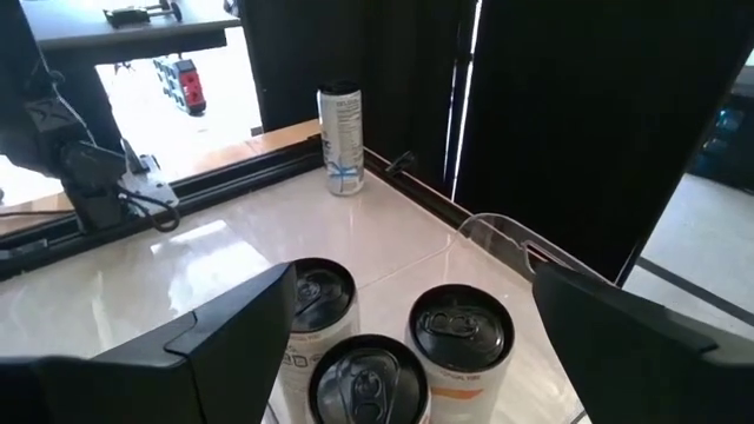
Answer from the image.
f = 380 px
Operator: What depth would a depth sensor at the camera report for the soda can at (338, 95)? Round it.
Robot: 19 inches
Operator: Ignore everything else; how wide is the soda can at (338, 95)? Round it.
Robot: 2 inches
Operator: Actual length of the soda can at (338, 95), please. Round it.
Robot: 6 inches
